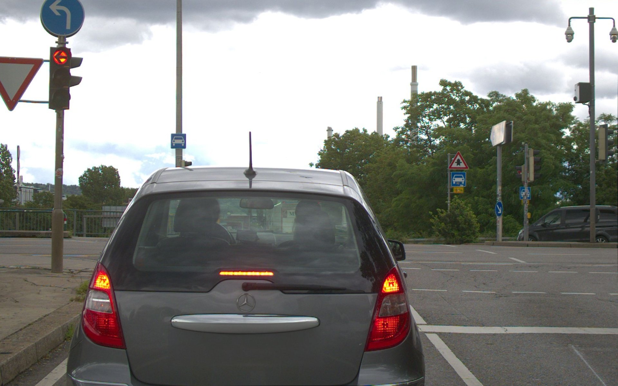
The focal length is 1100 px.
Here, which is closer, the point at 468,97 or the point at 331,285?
the point at 331,285

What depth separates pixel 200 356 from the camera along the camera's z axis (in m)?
5.04

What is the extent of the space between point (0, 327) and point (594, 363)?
518 cm

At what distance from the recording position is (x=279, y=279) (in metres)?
5.51

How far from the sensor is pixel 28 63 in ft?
49.7

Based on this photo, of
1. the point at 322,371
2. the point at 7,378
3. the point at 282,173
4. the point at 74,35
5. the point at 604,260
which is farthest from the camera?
the point at 604,260

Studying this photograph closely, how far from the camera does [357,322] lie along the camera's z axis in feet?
16.8

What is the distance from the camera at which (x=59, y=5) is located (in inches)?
603

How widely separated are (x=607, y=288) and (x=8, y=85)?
9.39 meters

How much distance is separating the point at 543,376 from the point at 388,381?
3.97 meters

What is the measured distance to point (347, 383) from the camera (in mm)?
5062

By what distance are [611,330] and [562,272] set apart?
8249 mm

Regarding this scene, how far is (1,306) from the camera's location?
1143 cm

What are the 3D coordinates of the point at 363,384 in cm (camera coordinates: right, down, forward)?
(26, 89, 508)

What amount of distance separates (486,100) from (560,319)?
205 ft

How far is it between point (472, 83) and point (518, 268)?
56.1m

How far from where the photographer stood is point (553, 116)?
187 feet

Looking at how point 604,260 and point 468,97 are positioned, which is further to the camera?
point 468,97

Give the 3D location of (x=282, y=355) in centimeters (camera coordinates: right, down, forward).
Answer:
(-11, 76, 507)

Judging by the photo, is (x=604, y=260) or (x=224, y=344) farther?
(x=604, y=260)

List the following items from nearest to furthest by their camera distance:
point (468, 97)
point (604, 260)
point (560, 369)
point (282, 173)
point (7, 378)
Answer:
1. point (282, 173)
2. point (7, 378)
3. point (560, 369)
4. point (604, 260)
5. point (468, 97)

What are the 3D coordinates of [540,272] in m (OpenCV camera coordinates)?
(4.18, 1.48, 19.76)

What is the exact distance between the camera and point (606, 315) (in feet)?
42.6
